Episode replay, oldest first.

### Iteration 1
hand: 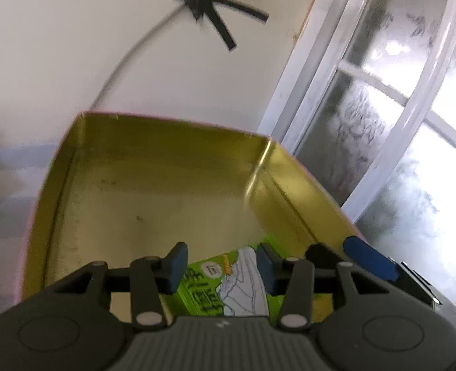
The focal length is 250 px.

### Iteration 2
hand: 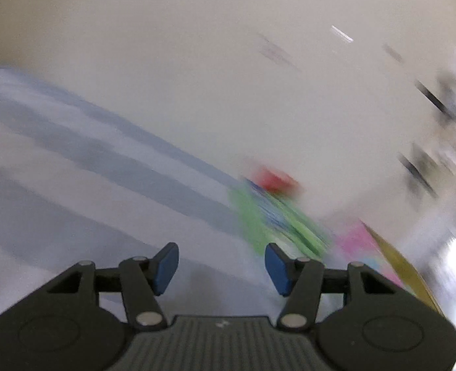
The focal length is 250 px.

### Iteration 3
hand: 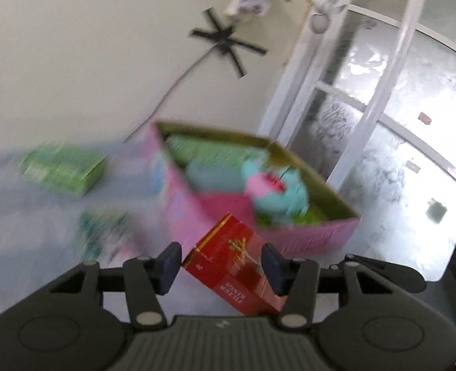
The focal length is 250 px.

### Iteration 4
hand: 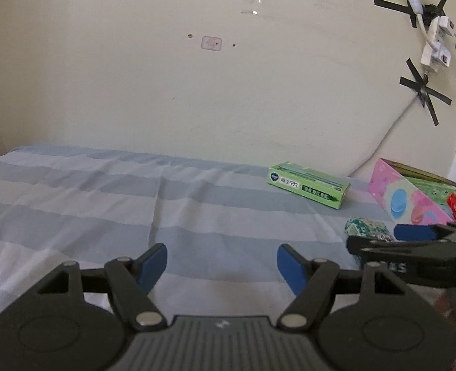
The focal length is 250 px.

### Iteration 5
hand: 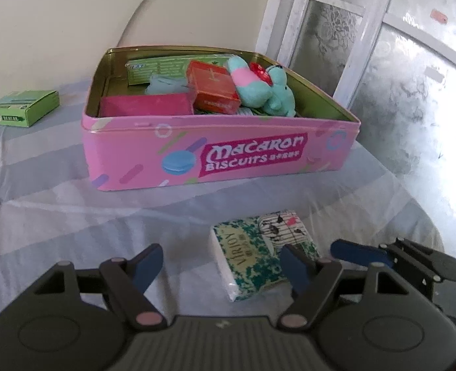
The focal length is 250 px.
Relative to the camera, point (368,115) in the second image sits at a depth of 42.1 centimetres.
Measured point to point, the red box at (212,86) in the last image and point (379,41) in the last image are 37.7 centimetres apart.
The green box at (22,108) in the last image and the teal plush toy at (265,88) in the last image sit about 33.7 centimetres from each other.
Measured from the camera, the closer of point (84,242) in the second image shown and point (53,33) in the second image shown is point (84,242) in the second image shown.
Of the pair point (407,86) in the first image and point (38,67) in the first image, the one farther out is point (407,86) in the first image.
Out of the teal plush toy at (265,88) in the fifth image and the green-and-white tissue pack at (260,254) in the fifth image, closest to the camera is the green-and-white tissue pack.
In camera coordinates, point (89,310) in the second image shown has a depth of 5.8 centimetres.
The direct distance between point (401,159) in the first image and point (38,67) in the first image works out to 57.0 centimetres.
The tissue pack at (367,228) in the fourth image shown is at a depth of 25.4 centimetres.
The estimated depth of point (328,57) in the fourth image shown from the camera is 40.3 centimetres.
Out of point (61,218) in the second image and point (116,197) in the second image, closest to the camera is point (61,218) in the second image.
